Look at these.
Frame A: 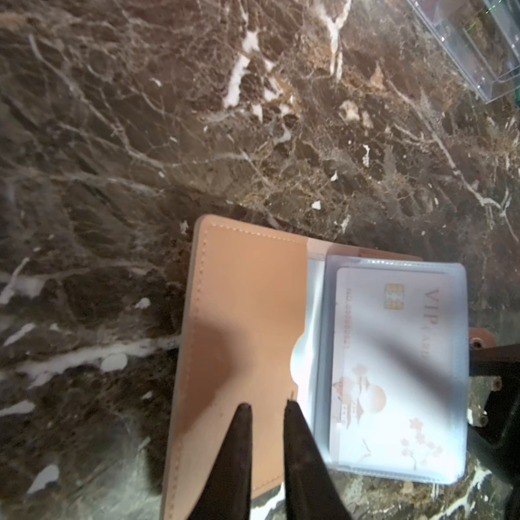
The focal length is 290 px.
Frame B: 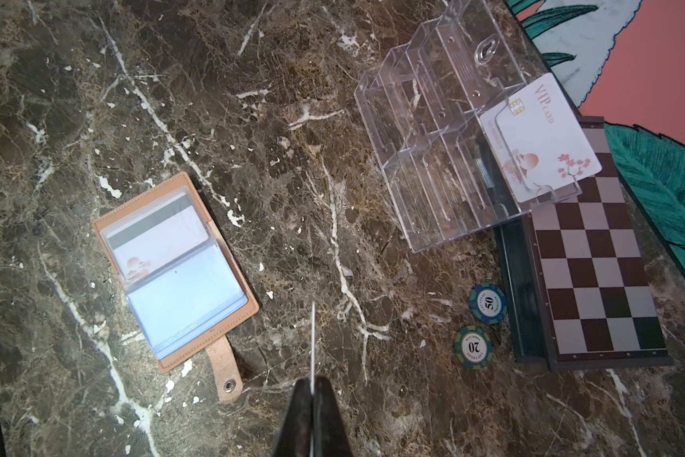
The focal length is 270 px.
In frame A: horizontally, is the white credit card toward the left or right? right
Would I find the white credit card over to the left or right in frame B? right
